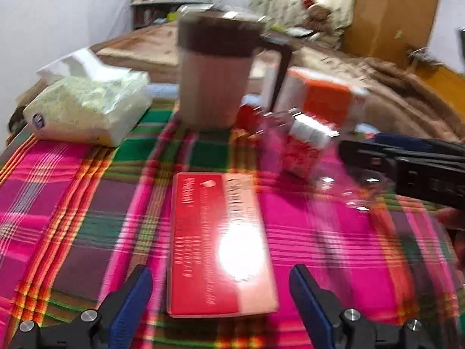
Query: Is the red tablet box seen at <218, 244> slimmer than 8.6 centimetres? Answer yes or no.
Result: Yes.
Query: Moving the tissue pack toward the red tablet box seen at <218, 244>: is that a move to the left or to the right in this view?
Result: Right.
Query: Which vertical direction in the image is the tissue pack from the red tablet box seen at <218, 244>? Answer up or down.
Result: Up.
